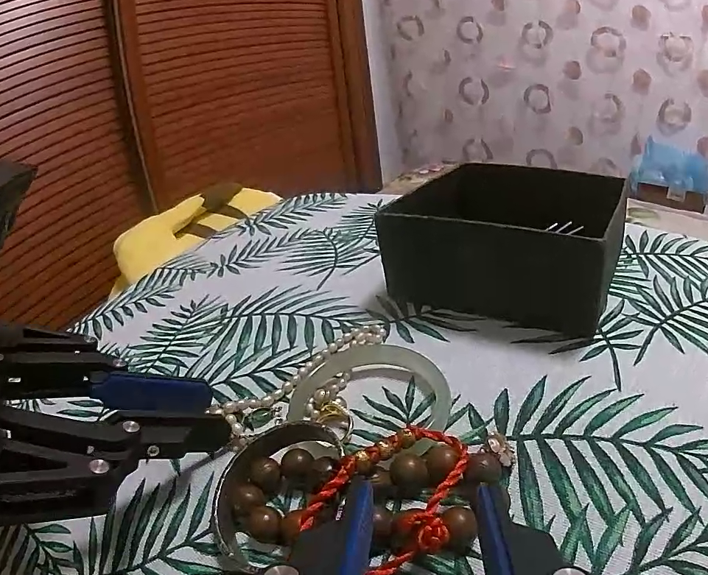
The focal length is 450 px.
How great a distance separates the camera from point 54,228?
0.776 meters

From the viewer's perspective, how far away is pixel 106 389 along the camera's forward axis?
17.8 centimetres

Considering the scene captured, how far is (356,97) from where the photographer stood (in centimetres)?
144.8

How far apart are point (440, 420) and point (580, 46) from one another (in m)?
2.106

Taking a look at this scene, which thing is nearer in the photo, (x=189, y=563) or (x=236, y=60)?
(x=189, y=563)

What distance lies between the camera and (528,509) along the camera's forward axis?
0.438 feet

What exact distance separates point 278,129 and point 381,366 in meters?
1.115

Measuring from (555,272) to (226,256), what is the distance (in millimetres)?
306

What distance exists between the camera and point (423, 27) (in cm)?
202.9

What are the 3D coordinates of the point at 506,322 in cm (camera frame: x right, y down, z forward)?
(8.3, 1.8, 23.7)

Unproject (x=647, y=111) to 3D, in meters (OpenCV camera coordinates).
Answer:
(1.233, -0.862, 1.606)

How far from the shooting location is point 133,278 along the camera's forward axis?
62.4 cm

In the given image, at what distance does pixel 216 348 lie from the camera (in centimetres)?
27.3

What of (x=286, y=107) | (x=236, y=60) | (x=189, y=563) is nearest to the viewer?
(x=189, y=563)

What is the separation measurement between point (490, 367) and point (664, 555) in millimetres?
120

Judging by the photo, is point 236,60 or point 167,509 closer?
point 167,509

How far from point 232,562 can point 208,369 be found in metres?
0.137

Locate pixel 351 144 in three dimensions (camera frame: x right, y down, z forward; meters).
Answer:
(-0.021, -0.477, 1.462)

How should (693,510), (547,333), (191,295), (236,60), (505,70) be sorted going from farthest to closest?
(505,70), (236,60), (191,295), (547,333), (693,510)

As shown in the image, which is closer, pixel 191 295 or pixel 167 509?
pixel 167 509

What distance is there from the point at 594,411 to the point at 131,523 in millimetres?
206

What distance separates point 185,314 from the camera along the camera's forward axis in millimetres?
328

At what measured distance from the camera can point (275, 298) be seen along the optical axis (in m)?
0.317
